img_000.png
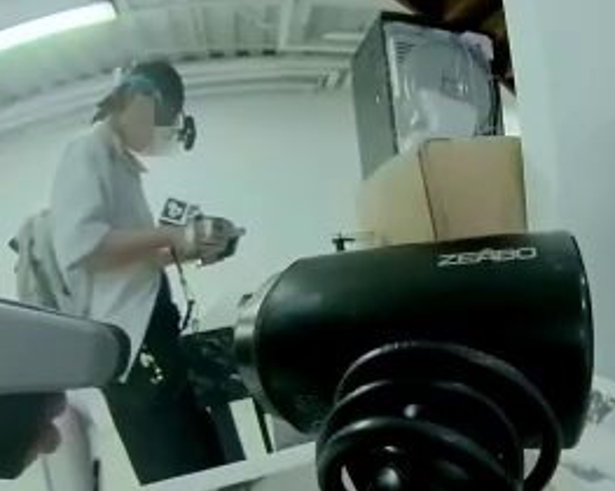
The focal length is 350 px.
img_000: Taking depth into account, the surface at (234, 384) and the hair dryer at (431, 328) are 67 centimetres apart.
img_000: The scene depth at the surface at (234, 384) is 69 centimetres.
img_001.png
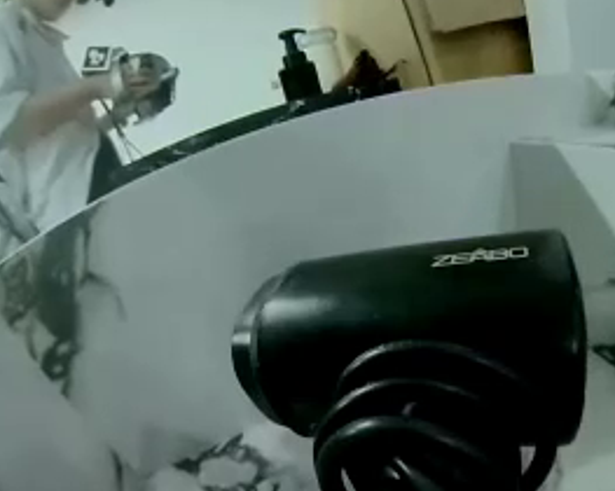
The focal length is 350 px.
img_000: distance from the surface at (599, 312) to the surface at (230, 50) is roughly 324 centimetres
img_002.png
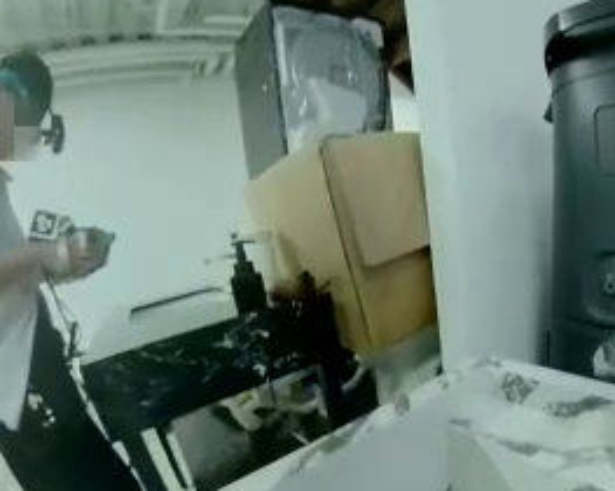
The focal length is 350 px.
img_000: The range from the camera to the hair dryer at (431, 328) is 10 centimetres.
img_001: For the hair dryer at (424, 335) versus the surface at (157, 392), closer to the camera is the hair dryer at (424, 335).
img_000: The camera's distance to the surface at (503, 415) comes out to 8 centimetres.
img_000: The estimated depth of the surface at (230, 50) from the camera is 299 centimetres.
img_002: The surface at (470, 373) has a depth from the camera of 35 centimetres.
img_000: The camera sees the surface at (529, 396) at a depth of 7 centimetres.
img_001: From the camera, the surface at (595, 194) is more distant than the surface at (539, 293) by 7 centimetres.
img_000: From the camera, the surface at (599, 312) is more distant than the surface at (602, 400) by 34 centimetres.
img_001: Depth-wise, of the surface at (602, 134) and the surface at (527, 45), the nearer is the surface at (602, 134).
